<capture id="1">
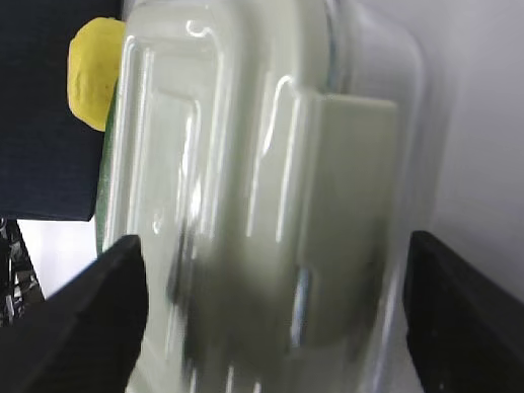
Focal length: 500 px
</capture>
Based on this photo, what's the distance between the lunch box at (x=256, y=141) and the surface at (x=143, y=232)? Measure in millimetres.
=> 57 millimeters
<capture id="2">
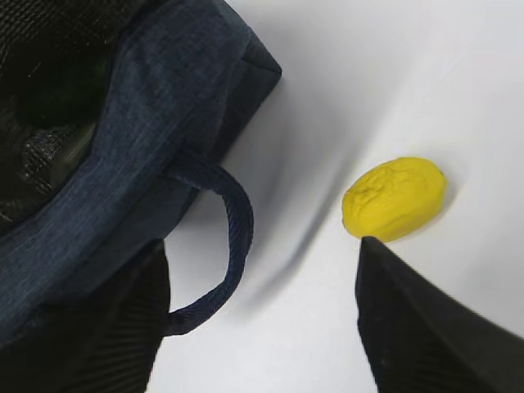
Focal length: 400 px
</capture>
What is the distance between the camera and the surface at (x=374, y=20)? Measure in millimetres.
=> 315 millimeters
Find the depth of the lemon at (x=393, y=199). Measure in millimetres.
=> 244 millimeters
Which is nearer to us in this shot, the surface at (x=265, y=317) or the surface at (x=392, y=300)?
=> the surface at (x=392, y=300)
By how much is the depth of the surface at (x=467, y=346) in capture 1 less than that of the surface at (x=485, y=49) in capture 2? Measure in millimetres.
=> 194 millimeters
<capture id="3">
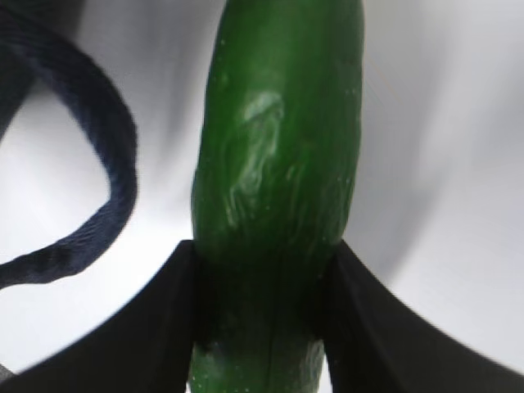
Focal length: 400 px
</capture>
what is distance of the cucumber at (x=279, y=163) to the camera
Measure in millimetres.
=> 87 millimeters
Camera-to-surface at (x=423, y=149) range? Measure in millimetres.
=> 166 millimeters
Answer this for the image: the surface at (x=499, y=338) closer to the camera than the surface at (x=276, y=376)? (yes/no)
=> no
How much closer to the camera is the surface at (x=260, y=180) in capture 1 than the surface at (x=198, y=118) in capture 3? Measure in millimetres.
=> 103 millimeters
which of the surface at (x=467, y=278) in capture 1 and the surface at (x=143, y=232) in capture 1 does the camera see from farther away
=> the surface at (x=143, y=232) in capture 1
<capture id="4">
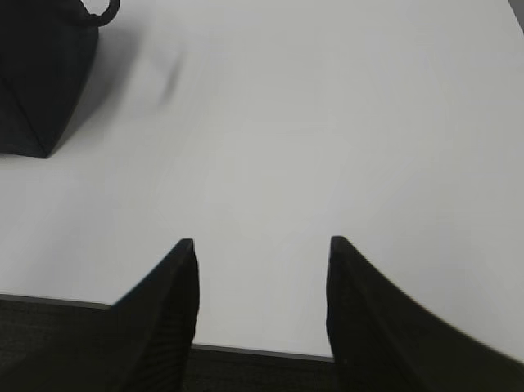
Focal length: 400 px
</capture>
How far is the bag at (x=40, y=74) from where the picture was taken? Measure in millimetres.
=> 396 millimeters
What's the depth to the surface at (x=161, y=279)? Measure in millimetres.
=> 92 millimeters
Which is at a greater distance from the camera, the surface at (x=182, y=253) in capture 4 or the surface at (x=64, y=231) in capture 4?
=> the surface at (x=64, y=231) in capture 4
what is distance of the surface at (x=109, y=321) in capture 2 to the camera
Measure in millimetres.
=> 78 millimeters
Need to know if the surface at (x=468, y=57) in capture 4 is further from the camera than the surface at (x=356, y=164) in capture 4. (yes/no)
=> yes
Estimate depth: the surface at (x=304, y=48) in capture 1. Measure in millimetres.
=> 88 millimeters
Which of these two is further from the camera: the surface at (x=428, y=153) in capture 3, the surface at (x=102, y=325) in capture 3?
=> the surface at (x=428, y=153) in capture 3
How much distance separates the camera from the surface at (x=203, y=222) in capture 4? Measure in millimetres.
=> 391 millimeters
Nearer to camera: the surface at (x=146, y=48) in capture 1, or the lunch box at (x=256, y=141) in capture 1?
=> the lunch box at (x=256, y=141) in capture 1
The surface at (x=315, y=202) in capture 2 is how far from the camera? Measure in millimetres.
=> 305 millimeters
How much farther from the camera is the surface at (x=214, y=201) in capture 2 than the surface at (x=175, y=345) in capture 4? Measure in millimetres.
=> 244 millimeters
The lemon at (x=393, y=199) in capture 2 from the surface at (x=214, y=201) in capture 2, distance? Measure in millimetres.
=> 153 millimeters
